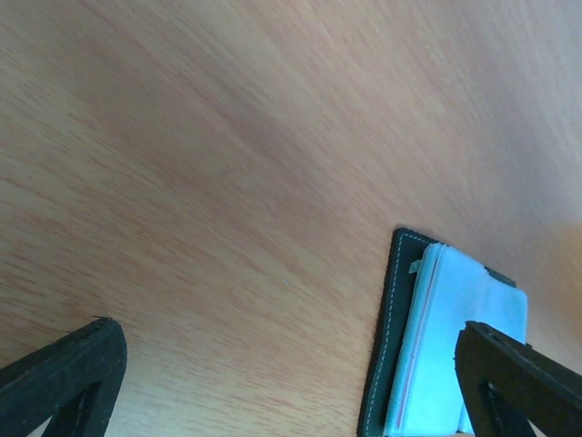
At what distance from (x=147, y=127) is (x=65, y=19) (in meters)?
0.034

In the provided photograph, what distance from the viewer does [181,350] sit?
0.115 m

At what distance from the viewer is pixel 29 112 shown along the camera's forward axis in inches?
3.59

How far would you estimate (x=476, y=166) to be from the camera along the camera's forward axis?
0.787 ft

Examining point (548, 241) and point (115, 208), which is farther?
point (548, 241)

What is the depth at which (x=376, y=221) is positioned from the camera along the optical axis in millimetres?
175

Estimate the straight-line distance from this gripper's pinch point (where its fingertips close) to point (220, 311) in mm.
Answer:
37

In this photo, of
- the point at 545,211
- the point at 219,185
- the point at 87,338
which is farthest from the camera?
the point at 545,211

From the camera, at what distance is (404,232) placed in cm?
18.5

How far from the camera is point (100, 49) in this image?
0.333ft

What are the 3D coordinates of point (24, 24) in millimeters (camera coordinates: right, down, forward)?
(-68, -49, 91)

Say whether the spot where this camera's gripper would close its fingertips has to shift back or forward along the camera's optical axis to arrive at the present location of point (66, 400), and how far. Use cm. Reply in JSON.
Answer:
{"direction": "back", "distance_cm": 2.4}

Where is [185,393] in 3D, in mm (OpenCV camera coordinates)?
(-34, 58, 115)

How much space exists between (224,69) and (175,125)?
0.029 m

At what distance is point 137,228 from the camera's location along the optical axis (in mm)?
107

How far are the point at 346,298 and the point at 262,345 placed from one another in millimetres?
47

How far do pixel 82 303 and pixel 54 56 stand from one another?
2.65 inches

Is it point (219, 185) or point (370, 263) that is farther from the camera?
point (370, 263)

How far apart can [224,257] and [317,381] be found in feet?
0.232

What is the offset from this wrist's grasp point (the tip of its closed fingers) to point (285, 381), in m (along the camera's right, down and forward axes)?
(-0.002, 0.032, 0.045)

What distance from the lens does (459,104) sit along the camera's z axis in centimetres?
22.8

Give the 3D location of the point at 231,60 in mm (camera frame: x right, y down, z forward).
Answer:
(-20, -56, 127)

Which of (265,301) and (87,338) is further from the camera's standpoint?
(265,301)

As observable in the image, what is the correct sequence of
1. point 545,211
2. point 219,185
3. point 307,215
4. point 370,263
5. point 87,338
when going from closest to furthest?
point 87,338
point 219,185
point 307,215
point 370,263
point 545,211

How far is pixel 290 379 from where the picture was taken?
5.57 inches

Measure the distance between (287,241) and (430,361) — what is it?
0.340 ft

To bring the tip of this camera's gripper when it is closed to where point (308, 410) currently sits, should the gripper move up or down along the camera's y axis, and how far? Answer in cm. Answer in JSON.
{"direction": "down", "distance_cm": 4.7}
